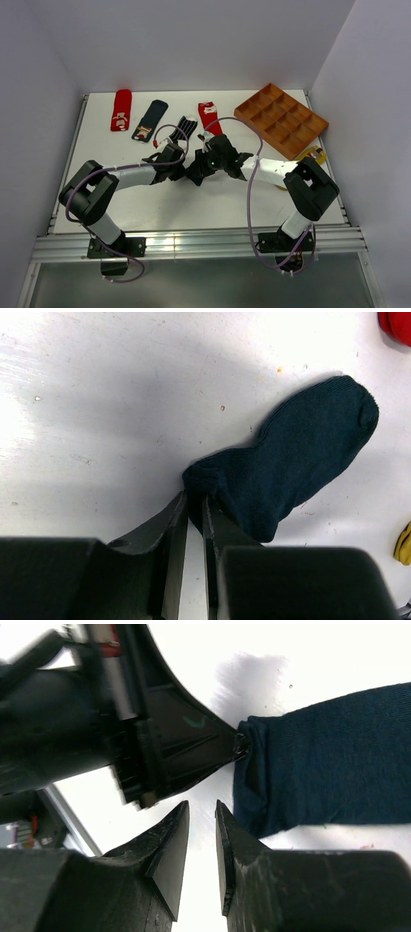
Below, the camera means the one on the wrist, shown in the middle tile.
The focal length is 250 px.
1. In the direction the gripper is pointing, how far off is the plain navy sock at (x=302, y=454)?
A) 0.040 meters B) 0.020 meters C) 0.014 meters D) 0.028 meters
A
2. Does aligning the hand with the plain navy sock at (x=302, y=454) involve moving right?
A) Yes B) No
A
